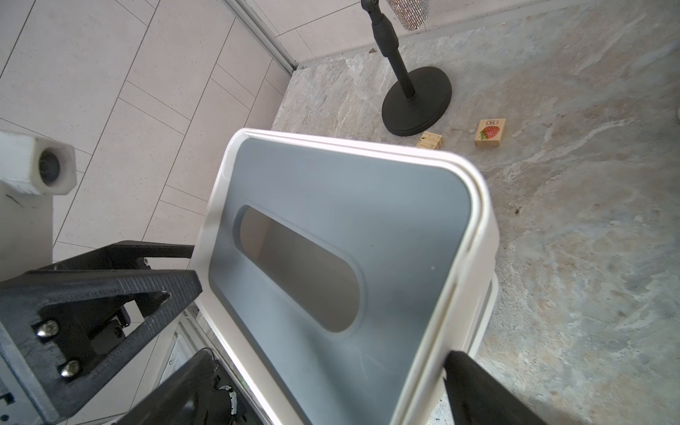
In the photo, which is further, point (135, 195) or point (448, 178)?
point (135, 195)

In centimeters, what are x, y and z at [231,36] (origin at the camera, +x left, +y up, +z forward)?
(24.6, 44.6, 60.1)

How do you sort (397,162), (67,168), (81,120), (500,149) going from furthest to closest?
1. (81,120)
2. (500,149)
3. (67,168)
4. (397,162)

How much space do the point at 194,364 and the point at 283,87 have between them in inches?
30.93

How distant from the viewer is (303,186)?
14.8cm

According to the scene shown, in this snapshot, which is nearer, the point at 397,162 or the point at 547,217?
the point at 397,162

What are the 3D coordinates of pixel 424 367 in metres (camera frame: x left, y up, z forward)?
(-0.035, -0.049, 0.088)

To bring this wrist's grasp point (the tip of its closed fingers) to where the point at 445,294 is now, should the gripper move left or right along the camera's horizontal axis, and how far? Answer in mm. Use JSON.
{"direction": "right", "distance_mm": 43}

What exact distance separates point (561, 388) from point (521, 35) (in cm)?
42.5

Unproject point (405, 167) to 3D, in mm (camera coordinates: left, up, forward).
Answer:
(-35, 24, 108)

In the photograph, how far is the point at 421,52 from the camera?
44.0 centimetres

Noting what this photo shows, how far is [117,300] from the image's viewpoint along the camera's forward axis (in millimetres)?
158

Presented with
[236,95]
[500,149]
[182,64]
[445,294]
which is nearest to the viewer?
[445,294]

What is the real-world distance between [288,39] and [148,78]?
0.35 m

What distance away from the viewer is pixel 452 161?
97mm

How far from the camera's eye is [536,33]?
13.17 inches

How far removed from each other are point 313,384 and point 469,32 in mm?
524

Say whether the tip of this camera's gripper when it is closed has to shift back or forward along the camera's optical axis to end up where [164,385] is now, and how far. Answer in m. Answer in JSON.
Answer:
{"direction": "back", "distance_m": 0.021}

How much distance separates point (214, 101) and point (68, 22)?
0.839ft

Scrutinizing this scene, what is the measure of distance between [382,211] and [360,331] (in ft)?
0.18

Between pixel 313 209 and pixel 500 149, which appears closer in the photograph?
pixel 313 209

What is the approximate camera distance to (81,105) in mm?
462

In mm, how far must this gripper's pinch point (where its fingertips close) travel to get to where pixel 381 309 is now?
31

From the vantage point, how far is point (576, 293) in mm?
245

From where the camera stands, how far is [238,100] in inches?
25.69

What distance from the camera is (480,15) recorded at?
1.234 feet

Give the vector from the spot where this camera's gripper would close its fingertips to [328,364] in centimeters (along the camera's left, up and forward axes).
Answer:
(0.1, -1.7, 2.8)
